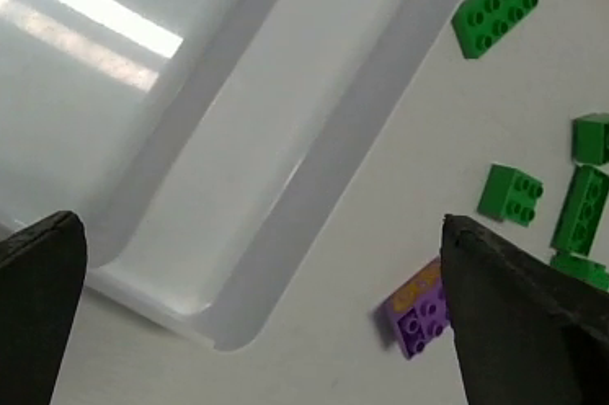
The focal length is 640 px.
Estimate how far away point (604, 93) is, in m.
0.48
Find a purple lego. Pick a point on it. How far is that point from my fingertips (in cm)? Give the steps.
Where the fingertips would meet: pixel (260, 228), depth ~ 14.9 cm
Purple lego: pixel (417, 309), depth ~ 37.3 cm
Forward = object depth - fingertip depth = 37.3 - 14.9 = 22.4 cm
Right of the fingertips ~ 8.3 cm
Down from the fingertips ~ 7.2 cm
Total distance = sqrt(forward**2 + right**2 + down**2) = sqrt(22.4**2 + 8.3**2 + 7.2**2) = 24.9 cm
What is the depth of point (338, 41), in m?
0.33
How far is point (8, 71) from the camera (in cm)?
24.6
